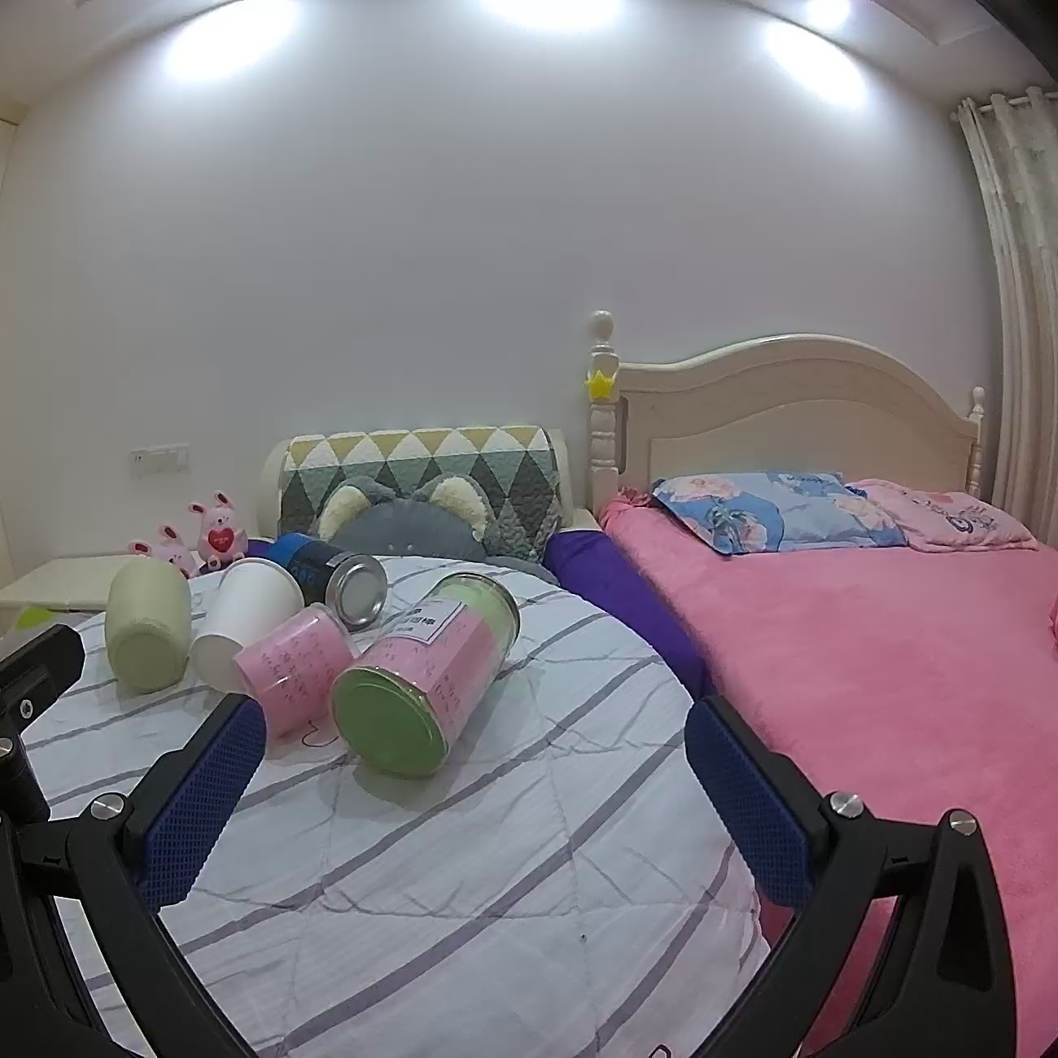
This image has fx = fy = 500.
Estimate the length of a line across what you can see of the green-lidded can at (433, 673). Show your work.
Actual size ≈ 6.2 cm
Edge pixels: (377, 639), (479, 701)
Size in pixels = √((479 - 377)² + (701 - 639)²) = 119 px
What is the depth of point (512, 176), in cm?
104.4
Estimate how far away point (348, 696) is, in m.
0.228
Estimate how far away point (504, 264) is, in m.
1.130
